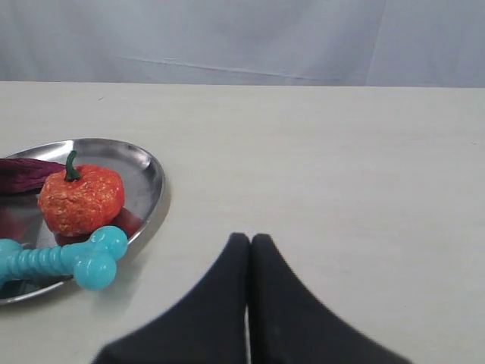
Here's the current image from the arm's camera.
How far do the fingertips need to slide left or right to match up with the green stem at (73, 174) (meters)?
0.166 meters left
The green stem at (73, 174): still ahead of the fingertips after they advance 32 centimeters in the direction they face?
Nope
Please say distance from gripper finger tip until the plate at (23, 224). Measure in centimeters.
37.0 centimeters
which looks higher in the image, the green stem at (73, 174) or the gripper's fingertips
The green stem at (73, 174)
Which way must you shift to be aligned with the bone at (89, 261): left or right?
Left
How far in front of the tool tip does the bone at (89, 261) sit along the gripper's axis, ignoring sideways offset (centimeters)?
15.0 centimeters
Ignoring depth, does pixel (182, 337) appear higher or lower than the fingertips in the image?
Lower
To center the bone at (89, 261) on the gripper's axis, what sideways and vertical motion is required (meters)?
0.118 meters left, then 0.098 meters down
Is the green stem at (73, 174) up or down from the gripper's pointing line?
Down
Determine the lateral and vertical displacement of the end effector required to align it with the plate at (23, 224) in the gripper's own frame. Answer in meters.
0.233 meters left, then 0.125 meters down
